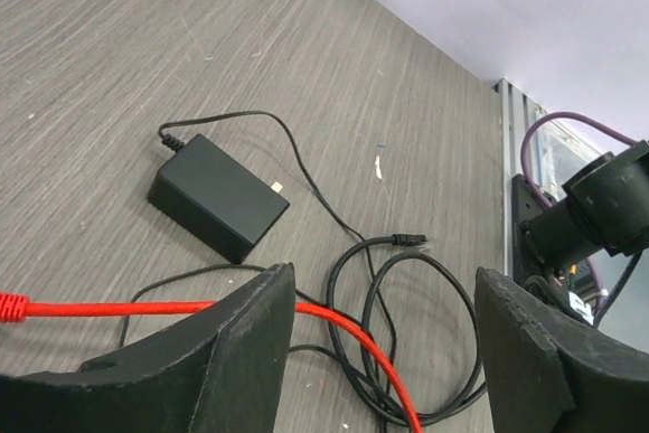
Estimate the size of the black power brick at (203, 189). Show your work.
Physical span ≈ 7.0 cm
Opposite edges: (167, 162), (264, 234)
Span in pixels = √((264 − 167)² + (234 − 162)²) = 121 px
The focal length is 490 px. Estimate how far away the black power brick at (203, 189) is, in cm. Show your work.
Distance = focal length × physical span / span in pixels = 490 × 7.0 / 121 = 28.3 cm
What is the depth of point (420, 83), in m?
0.57
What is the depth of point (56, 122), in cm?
28.5
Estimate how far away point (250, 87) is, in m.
0.40
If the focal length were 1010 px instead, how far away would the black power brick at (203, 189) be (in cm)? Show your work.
Distance = focal length × physical span / span in pixels = 1010 × 7.0 / 121 = 58.4 cm
